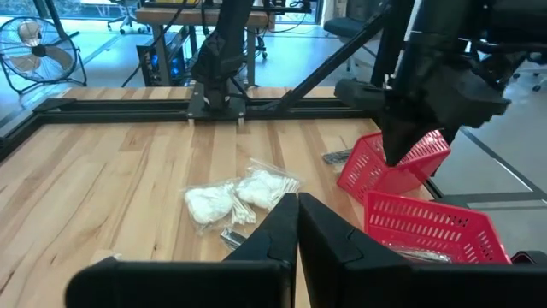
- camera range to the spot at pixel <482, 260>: 12 in.
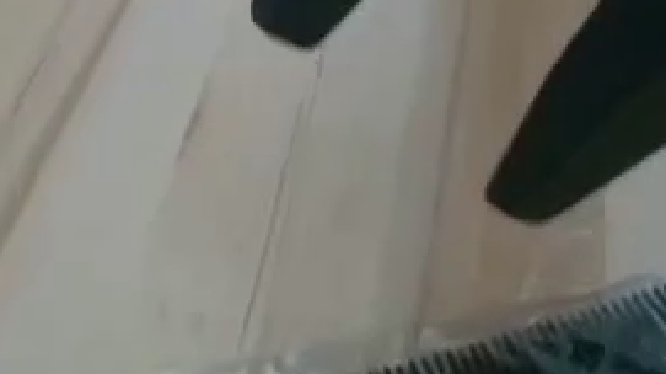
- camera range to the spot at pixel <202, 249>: 6 in.
